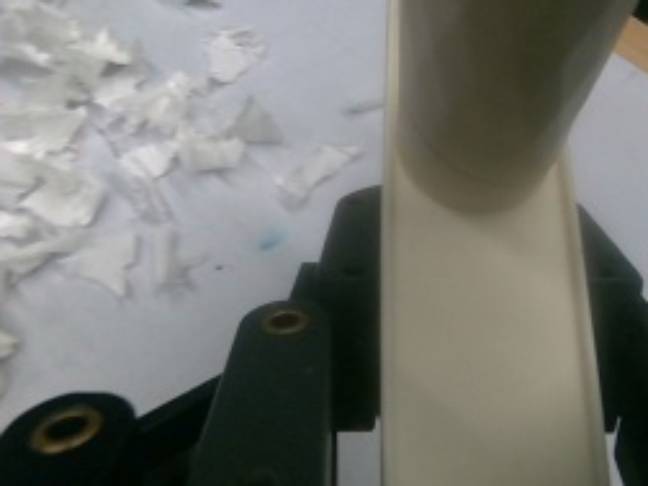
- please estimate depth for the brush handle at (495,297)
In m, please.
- The camera is 0.077 meters from the brush handle at (495,297).
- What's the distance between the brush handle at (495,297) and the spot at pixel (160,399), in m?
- Approximately 0.149 meters.
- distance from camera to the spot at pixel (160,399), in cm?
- 19.6 centimeters from the camera.
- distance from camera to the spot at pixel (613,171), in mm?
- It's 279 millimeters away.
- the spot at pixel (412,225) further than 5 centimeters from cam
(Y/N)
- Y
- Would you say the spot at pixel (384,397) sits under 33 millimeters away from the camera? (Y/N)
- N
